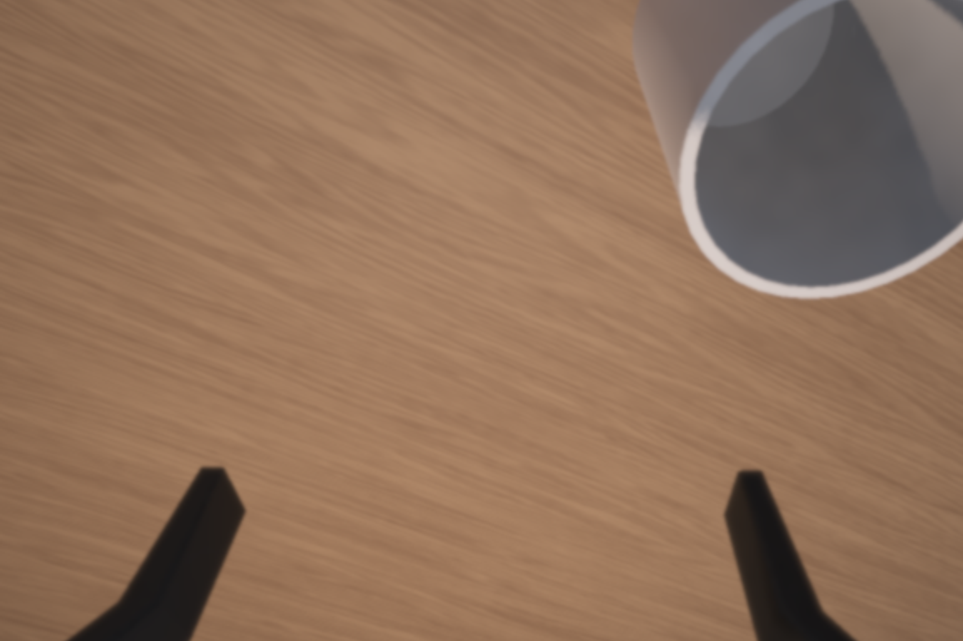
Question: Should you shift left or right to be lined up with the mug?
Answer: Right, no doubt.

Question: how much left or right till im lined up with the point at (326, 424)
Answer: Approximately 10.6 centimetres left.

Question: gripper has to go right for the point at (229, 179)? Yes or no?
Answer: no

Question: Need depth of the mug from the camera.
Answer: Estimated at 19.9 centimetres.

Question: What's the approach-axis offset to the point at (229, 179) from the fingertips?
Answer: Close to 17.2 centimetres.

Question: If the hand keeps moving straight where it points, how far until the fingertips are level with the point at (326, 424)?
Answer: Roughly 16.8 centimetres.

